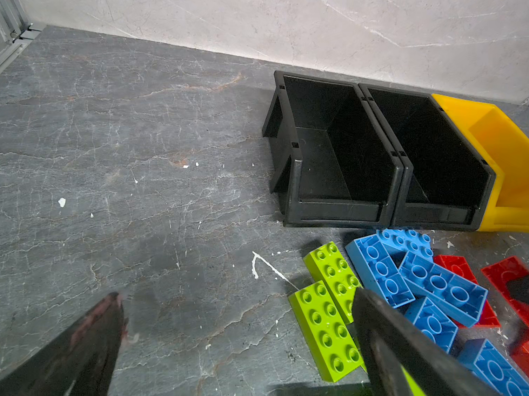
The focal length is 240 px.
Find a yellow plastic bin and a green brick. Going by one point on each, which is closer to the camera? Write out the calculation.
Yellow plastic bin: pixel (516, 213), depth ~ 29.9 cm
Green brick: pixel (338, 358), depth ~ 18.6 cm
Compare the depths: 18.6 < 29.9
Answer: green brick
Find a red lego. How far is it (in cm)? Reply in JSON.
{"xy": [455, 263], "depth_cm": 26.7}
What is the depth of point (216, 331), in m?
0.201
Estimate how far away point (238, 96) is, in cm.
39.4
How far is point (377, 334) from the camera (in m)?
0.075
